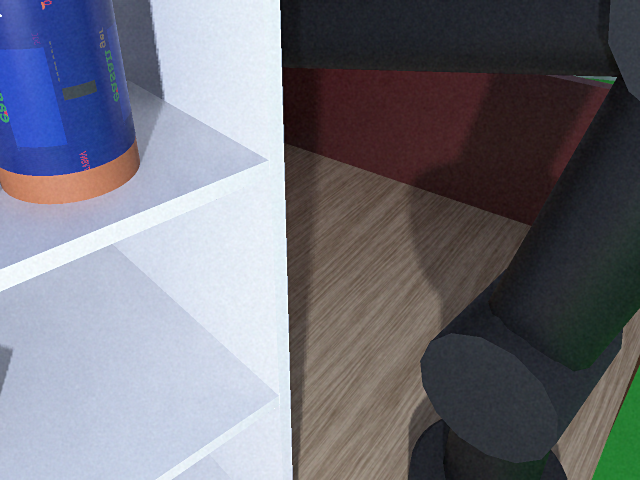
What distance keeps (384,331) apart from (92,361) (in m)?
0.391

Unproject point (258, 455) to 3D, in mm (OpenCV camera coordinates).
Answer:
(-50, 175, 510)

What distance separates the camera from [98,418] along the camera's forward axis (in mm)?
418

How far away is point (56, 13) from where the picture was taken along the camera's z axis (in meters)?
0.248

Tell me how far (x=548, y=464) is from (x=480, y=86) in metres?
0.529

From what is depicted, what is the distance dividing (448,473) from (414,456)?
39mm

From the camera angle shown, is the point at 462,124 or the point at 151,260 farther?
the point at 462,124

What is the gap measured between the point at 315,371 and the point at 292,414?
6.5 centimetres

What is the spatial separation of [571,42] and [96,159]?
0.241m

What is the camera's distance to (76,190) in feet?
0.952

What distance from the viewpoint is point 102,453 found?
0.396 m

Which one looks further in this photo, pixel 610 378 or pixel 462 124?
pixel 462 124

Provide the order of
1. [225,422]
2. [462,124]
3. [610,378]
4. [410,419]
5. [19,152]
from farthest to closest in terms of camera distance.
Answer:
[462,124]
[610,378]
[410,419]
[225,422]
[19,152]

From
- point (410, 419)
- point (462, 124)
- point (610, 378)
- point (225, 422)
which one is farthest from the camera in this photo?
point (462, 124)

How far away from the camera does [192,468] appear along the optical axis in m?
0.596

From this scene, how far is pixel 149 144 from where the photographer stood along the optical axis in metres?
0.341

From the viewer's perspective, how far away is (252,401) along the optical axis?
431 mm

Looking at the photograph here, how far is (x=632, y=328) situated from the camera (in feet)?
2.534

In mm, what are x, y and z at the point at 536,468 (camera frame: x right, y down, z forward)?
(174, 183, 505)

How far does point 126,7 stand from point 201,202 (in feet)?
0.497

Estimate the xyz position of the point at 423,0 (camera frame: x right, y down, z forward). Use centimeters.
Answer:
(6.1, -14.1, 37.1)

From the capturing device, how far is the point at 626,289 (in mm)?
365

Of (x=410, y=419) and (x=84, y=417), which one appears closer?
(x=84, y=417)
